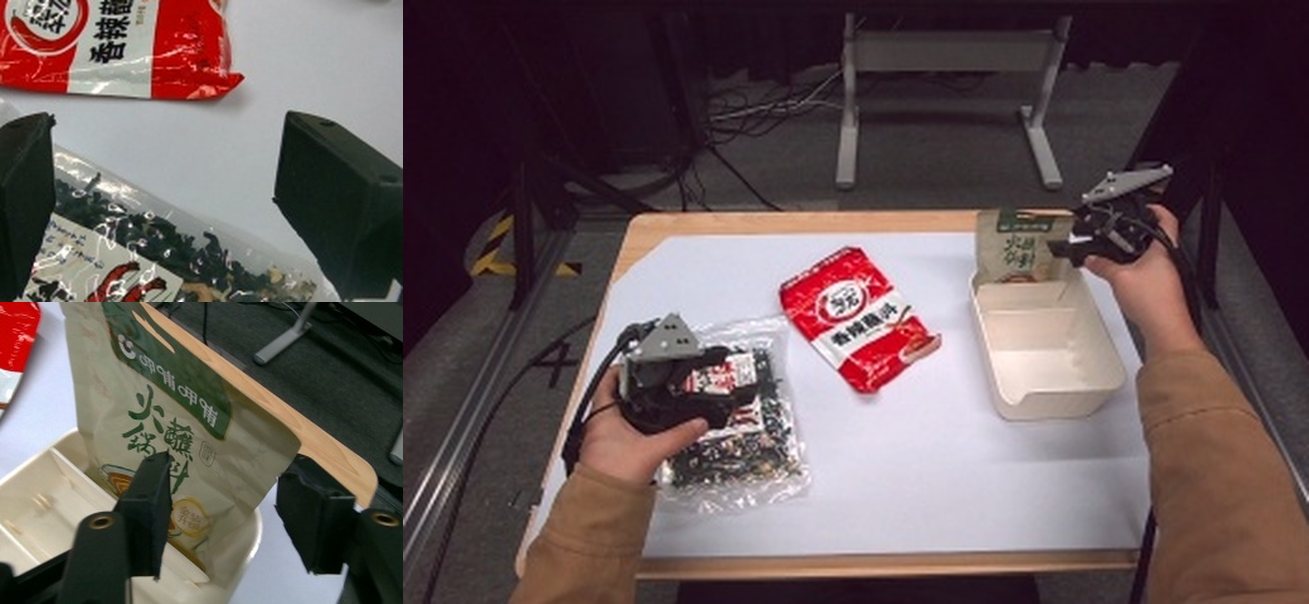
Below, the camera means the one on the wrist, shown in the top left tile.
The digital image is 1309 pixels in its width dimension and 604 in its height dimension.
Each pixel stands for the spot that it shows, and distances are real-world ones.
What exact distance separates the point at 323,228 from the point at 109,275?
0.13 metres

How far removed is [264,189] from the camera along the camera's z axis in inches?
10.10

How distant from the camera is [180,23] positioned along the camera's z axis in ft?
0.99

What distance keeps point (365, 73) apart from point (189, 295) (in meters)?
0.22

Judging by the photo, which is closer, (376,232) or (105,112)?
(376,232)

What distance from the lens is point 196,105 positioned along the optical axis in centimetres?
28.7

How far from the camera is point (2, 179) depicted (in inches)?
2.84

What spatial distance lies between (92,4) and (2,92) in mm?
105

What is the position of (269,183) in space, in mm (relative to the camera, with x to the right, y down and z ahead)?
(41, 20, 260)

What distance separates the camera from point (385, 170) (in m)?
0.09

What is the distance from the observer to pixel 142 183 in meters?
0.24

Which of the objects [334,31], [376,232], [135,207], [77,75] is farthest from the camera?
[334,31]

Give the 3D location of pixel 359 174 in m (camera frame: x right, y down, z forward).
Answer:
(0.030, 0.005, 0.085)

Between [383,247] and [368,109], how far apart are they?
241 millimetres

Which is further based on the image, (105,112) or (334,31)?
(334,31)

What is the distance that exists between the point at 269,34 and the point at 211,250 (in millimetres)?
196

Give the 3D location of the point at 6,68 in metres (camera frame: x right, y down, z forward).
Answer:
(-0.136, -0.058, 0.268)

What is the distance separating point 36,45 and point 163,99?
0.339 ft

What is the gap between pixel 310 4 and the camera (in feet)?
1.20

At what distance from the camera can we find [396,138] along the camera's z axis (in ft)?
0.97

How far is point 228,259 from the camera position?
214 mm

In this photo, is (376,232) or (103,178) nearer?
(376,232)

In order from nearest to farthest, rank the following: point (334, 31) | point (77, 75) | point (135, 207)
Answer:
point (135, 207) < point (77, 75) < point (334, 31)
